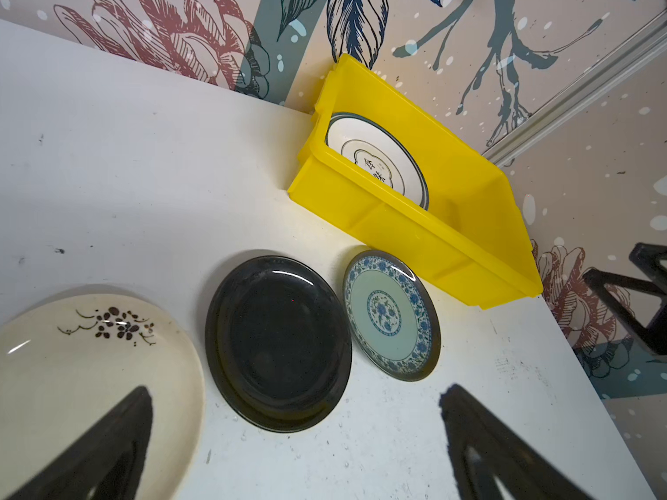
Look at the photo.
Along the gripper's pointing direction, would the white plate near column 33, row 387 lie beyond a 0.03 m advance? Yes.
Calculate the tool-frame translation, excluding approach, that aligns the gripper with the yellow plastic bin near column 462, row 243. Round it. Right by 0.20 m and down by 0.08 m.
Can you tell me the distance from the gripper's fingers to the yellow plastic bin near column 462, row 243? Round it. About 0.33 m.
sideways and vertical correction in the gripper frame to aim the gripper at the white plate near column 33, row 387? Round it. Left by 0.17 m and down by 0.09 m.
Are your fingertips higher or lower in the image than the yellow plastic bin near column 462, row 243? Lower.
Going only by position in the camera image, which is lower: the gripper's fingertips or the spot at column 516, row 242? The gripper's fingertips.
